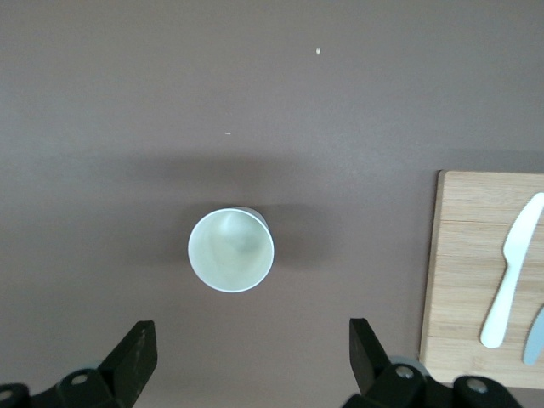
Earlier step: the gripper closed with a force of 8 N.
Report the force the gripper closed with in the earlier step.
The gripper closed with a force of 8 N.

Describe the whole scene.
A pale, round cup sits on a plain grey surface, seen from above. On the right, a light wooden board holds a pale knife and part of another pale utensil. Two black gripper fingers reach in from the bottom edge.

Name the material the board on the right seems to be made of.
Light wood, possibly bamboo

How much is the distance from the cup @ <230, 250> to point <129, 110>? Roughly is fine. Reply in plain English.
Taking depth into account, the cup @ <230, 250> and point <129, 110> are 0.19 metres apart.

Which has the lower depth value, point <286, 132> or point <197, 268>? Reply in plain English.
Comparing point <286, 132> and point <197, 268>, the smaller distance from the camera belongs to point <197, 268>.

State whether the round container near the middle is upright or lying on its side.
Upright

Work out how far the cup @ <230, 250> is from the camera's viewpoint. Roughly is fine. Reply in plain English.
The camera is separated from the cup @ <230, 250> by 0.37 metres.

